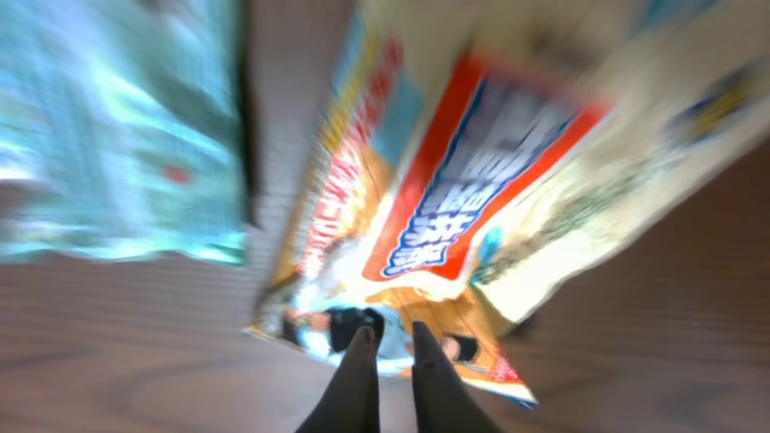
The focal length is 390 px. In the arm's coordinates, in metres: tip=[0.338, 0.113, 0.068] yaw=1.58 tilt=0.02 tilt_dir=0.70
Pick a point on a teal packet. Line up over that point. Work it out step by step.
Teal packet: at (122, 164)
Going straight down, the gripper lands at: (379, 215)
Offset right in the image ≈ -0.075 m
Offset up in the image ≈ 0.038 m
Image right, in the arm's axes = (cos(yaw), sin(yaw)) = (cos(1.58), sin(1.58)) = (-0.009, 1.000)
Image up, in the arm's axes = (-sin(yaw), cos(yaw)) = (-1.000, -0.009)
Move = offset right * image right + offset up * image up = -0.075 * (-0.009, 1.000) + 0.038 * (-1.000, -0.009) = (-0.037, -0.075) m
Goal = tip + move = (0.338, 0.113) + (-0.037, -0.075) = (0.301, 0.038) m
Length of the move = sqrt((-0.037)^2 + (-0.075)^2) = 0.084 m
Lined up to begin with (within 0.02 m)? 0.084 >= 0.02, so no
